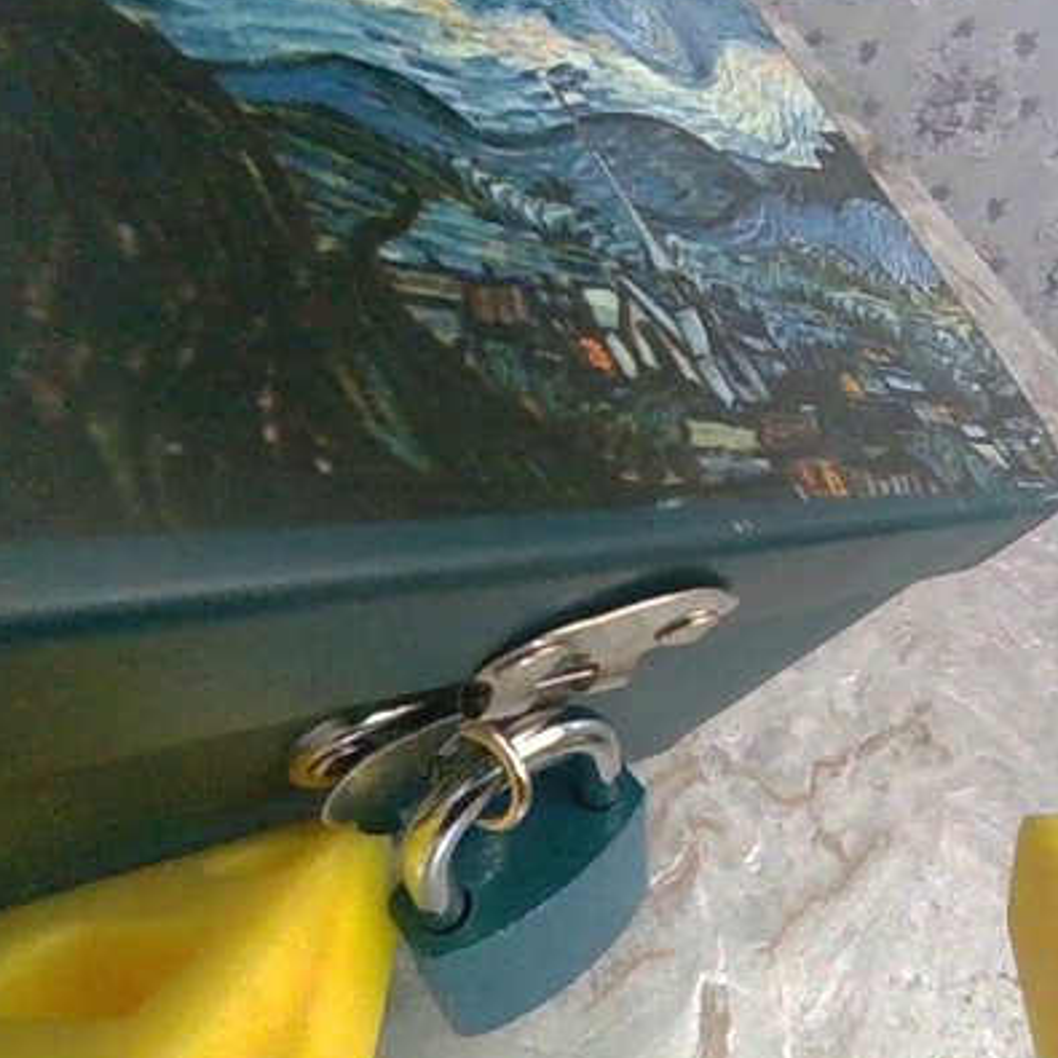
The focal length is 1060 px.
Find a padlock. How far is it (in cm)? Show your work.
Position in the image: (510, 912)
Edges: (400, 928), (644, 795)
Size in the image = sqrt((644 - 400)**2 + (928 - 795)**2) = 278 px
Physical size ~ 2.4 cm
Depth = focal length * physical size / size in the image = 1060 * 2.4 / 278 = 9.2 cm
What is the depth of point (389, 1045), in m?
0.112
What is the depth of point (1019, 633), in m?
0.296
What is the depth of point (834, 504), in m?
0.083
